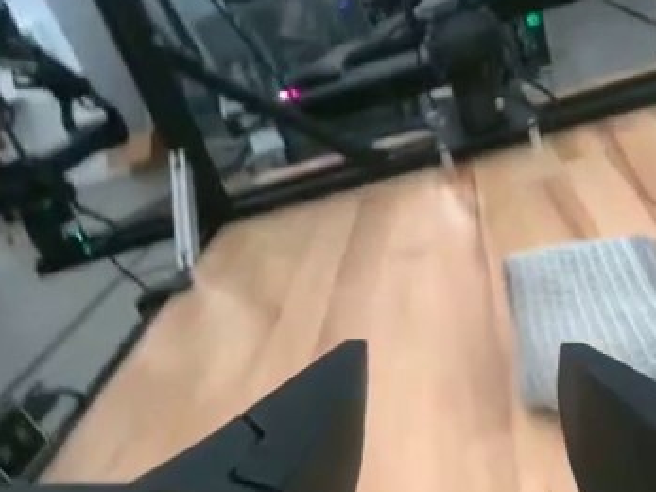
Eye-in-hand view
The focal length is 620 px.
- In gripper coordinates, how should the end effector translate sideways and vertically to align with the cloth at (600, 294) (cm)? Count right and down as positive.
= (8.5, 7.8)
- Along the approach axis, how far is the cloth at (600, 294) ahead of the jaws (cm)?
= 20.6
